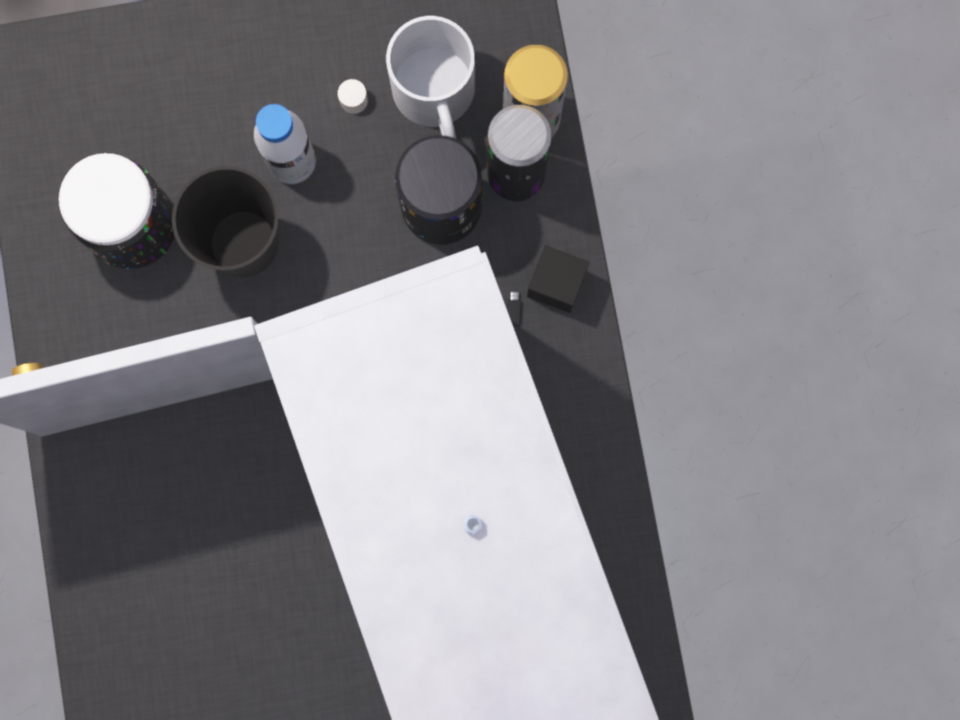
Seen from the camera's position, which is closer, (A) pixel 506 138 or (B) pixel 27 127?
(A) pixel 506 138

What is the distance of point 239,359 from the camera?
126.1 centimetres

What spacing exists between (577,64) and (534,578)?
54.62 inches

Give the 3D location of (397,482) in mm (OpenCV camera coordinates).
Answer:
(-61, 91, 1156)

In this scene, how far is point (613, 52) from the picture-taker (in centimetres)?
238.7

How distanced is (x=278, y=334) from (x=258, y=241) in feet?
0.89

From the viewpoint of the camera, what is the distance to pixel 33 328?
1414 millimetres

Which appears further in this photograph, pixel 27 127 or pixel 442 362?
pixel 27 127

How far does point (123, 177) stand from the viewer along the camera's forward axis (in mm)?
1321

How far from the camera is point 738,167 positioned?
2.36 meters

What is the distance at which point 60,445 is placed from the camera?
1.40m

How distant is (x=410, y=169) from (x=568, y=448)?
11.38 inches

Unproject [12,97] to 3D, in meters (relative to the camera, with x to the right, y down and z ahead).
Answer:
(-0.434, -0.244, 1.443)

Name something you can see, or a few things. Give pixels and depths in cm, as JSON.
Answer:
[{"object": "bottle", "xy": [284, 144], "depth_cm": 132.9}, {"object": "plug", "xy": [514, 308], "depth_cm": 141.0}]

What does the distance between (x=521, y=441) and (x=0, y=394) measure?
15.43 inches

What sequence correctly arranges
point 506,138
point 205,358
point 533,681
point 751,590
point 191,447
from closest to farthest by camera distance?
point 533,681, point 205,358, point 506,138, point 191,447, point 751,590

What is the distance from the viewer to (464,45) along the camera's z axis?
1.39m

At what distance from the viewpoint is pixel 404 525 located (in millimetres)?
1151
